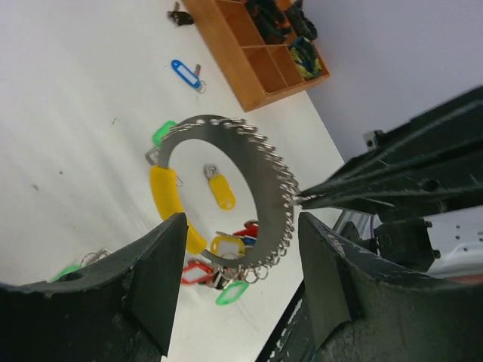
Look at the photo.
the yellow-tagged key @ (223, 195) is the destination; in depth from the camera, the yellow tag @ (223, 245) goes farther
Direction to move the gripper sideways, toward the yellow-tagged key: left.
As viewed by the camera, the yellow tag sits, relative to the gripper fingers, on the left.
